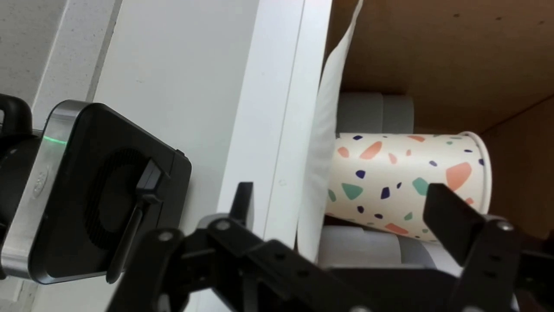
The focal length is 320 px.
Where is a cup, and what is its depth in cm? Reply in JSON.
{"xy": [387, 166], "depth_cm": 20.1}
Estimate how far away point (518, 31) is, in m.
0.255
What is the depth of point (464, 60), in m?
0.306
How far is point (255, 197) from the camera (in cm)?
19.4
